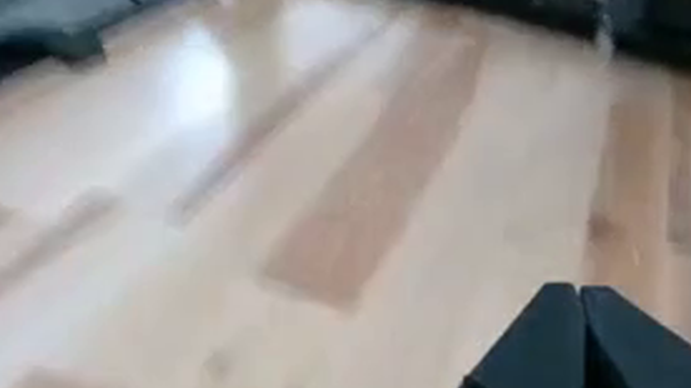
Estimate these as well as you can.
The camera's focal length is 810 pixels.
(1) distance from camera to the point at <404, 311>? No need to be exact.
Solution: 0.34 meters
(2) What's the camera depth reading for the point at <652, 344>? No need to be exact.
Solution: 0.08 meters
(3) Measure how far the point at <18, 199> and the point at <404, 311> are from each other. No need to be exact.
Solution: 0.18 meters
(4) What's the length of the vector from the point at <391, 138> to the point at <143, 98>? No need to be exact.
Solution: 0.14 meters
(5) Camera-to-point at <18, 199> range? No need to be exact.
Solution: 0.39 meters
(6) I'm wondering how far the point at <61, 244> is from the point at <577, 301>. No need to be exact.
Solution: 0.30 meters
(7) Please tell me the depth of the point at <61, 244> as seen from the camera. No need to be exact.
Solution: 0.36 meters
